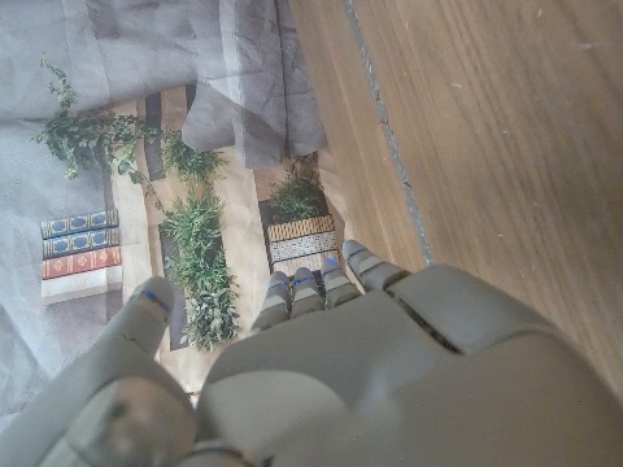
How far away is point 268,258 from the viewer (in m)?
0.499

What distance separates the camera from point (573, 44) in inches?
4.37

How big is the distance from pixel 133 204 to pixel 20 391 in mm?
330

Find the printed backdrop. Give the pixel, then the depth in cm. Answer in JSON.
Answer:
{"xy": [81, 169], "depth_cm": 50.4}

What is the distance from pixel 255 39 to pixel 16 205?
527 mm

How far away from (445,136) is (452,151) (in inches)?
0.40

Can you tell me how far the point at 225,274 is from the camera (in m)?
0.493

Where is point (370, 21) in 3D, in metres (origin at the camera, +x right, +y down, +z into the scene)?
(0.050, -0.167, 0.257)

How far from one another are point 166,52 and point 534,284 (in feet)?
2.235

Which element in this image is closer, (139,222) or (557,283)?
(557,283)

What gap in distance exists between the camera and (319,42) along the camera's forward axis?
42.4 cm

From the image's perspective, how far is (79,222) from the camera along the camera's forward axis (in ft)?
1.618

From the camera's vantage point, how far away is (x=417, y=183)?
24.7 centimetres

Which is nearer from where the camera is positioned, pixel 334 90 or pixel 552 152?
pixel 552 152

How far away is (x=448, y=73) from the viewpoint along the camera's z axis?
178 mm

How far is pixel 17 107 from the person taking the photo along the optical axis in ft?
1.828

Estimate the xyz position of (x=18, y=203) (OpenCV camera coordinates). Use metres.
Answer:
(-0.532, -0.051, 0.499)

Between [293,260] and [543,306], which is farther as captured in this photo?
[293,260]
